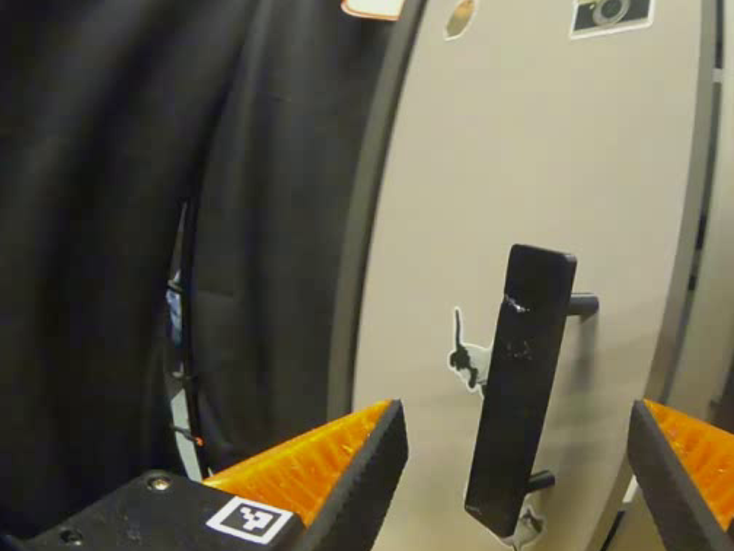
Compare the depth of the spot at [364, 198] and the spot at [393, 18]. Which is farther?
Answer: the spot at [393, 18]
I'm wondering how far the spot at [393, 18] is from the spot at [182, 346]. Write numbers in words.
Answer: sixty-eight centimetres
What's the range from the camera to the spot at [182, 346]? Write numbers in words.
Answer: seventy-three centimetres
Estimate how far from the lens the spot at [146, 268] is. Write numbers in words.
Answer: sixty-two centimetres
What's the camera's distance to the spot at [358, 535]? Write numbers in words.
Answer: ten centimetres
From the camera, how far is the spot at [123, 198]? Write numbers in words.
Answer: fifty-five centimetres
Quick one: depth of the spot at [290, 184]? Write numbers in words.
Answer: seventy-two centimetres
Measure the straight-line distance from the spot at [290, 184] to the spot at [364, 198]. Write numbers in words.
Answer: forty-one centimetres
